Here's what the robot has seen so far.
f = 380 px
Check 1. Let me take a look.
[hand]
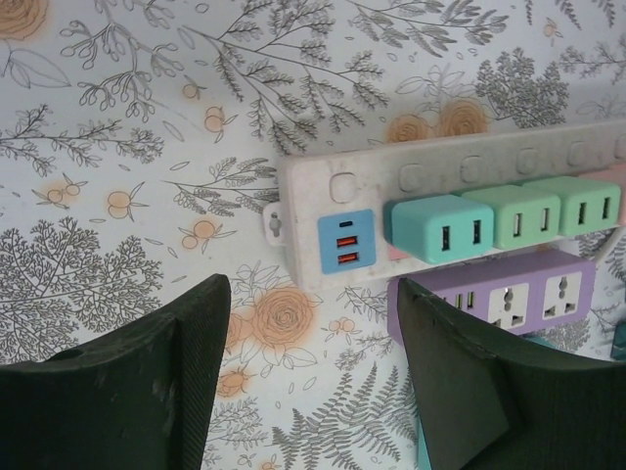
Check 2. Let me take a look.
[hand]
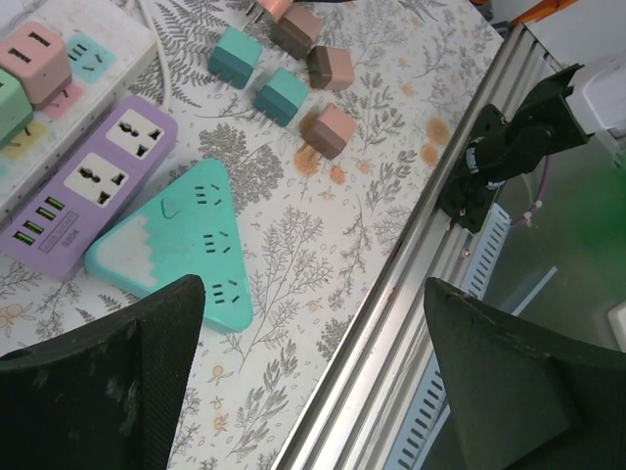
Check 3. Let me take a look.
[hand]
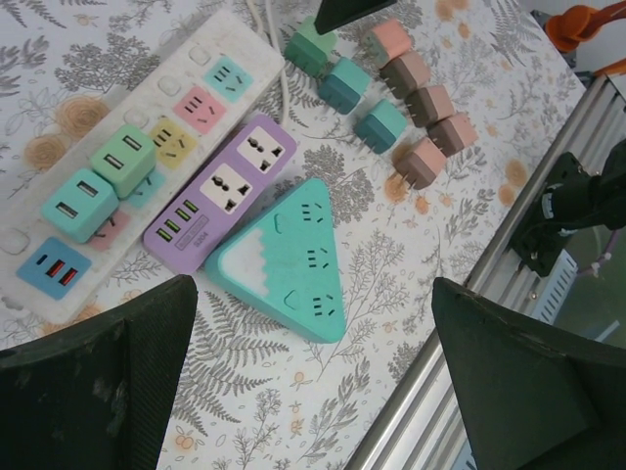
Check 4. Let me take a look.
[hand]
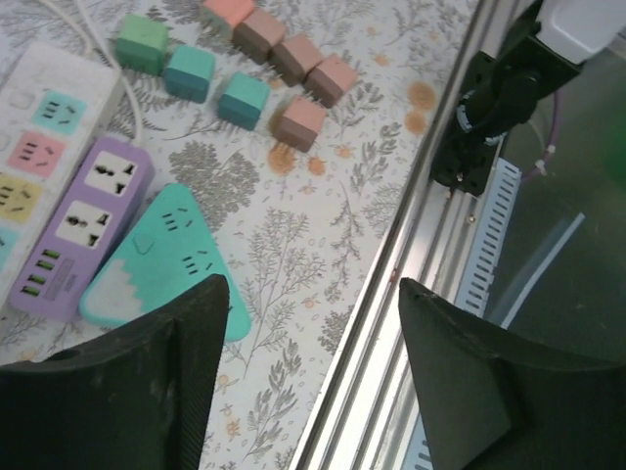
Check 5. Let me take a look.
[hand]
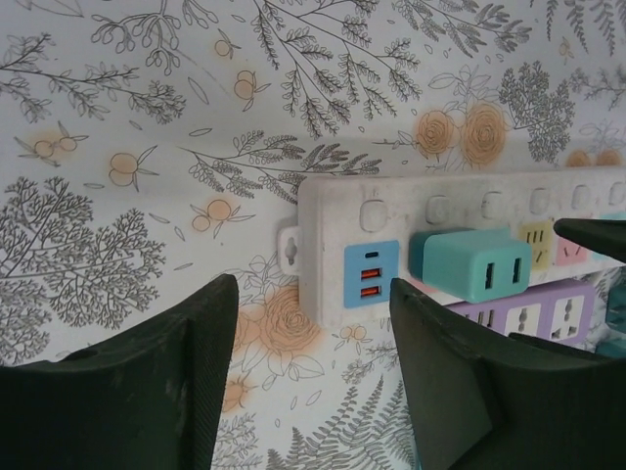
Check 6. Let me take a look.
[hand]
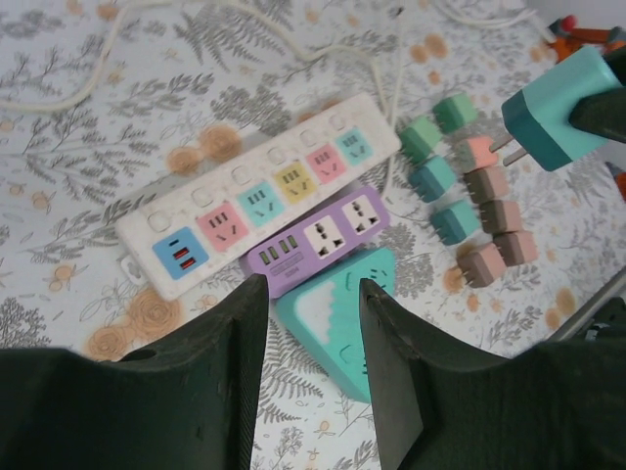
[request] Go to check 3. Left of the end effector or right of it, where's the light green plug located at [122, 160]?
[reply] left
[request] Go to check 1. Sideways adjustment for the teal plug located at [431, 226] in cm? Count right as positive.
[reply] +5.5
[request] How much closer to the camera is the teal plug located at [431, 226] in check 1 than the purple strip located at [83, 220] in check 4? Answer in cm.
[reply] 13.8
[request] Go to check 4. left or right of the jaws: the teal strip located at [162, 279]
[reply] left
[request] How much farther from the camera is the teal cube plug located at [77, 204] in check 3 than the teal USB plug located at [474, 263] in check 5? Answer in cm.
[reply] 7.2
